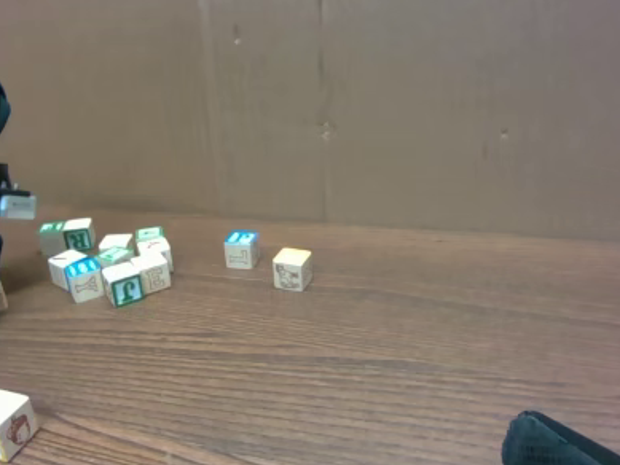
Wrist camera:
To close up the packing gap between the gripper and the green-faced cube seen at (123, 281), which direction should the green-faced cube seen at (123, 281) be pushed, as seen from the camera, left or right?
right
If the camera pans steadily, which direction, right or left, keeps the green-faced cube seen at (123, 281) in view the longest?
left
